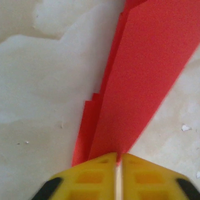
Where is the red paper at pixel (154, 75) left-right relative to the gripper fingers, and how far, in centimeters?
Right 1.9 cm.

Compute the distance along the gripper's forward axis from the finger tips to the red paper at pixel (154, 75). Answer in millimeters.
Approx. 18 mm.

